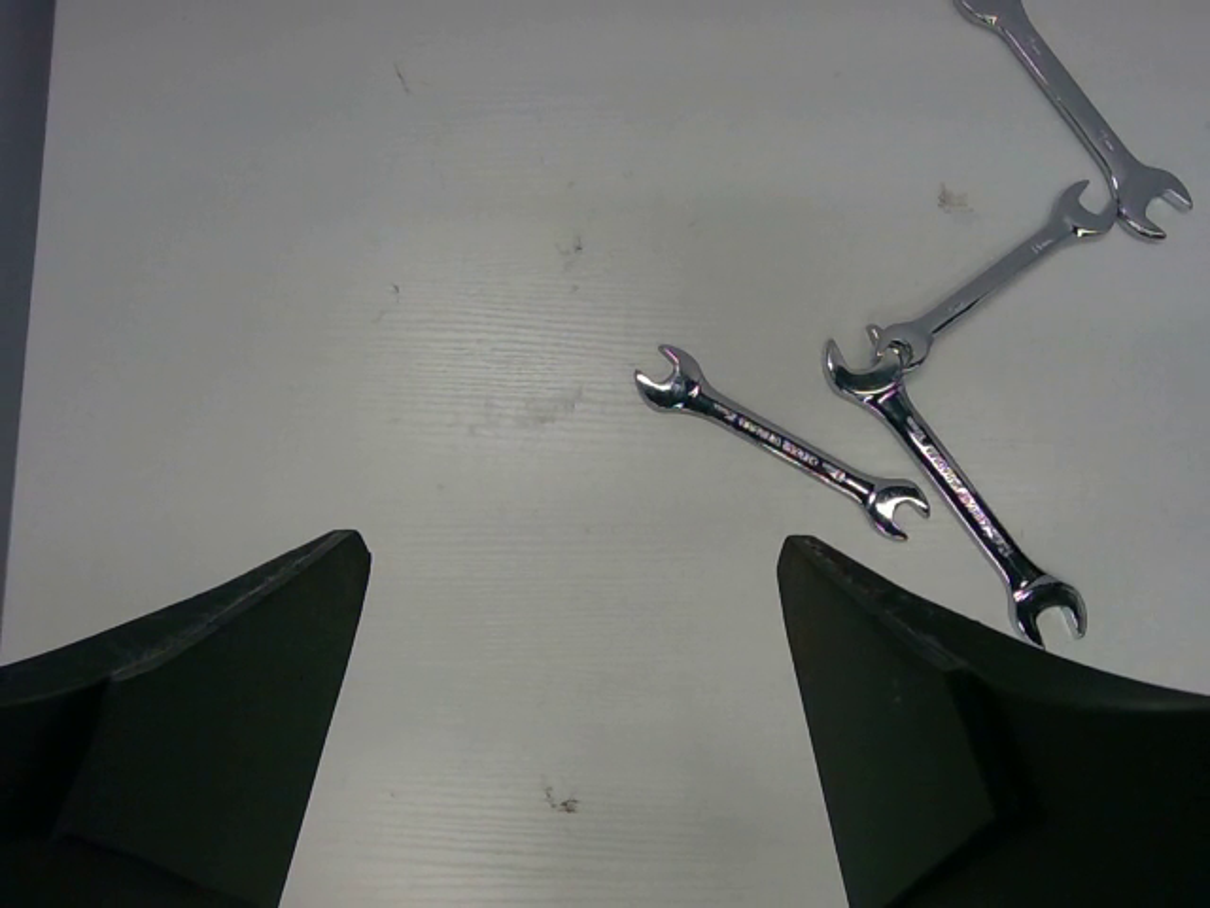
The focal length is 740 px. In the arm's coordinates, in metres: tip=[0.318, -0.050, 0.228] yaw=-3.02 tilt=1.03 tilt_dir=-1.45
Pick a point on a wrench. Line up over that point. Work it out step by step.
Wrench: at (687, 392)
Where the gripper would land: (586, 564)
Gap right in the picture ~ 0.049 m
Gap up in the picture ~ 0.084 m
Picture right, in the arm's axes = (cos(yaw), sin(yaw)) = (cos(-3.02), sin(-3.02)) = (-0.993, -0.121)
Picture up, in the arm's axes = (-sin(yaw), cos(yaw)) = (0.121, -0.993)
Move = gap right * picture right + gap up * picture up = 0.049 * (-0.993, -0.121) + 0.084 * (0.121, -0.993) = (-0.038, -0.089) m
Target = tip + move = (0.318, -0.050) + (-0.038, -0.089) = (0.280, -0.139) m
Distance to move = sqrt((-0.038)**2 + (-0.089)**2) = 0.097 m
Already lined up (within 0.02 m)? 0.097 >= 0.02, so no
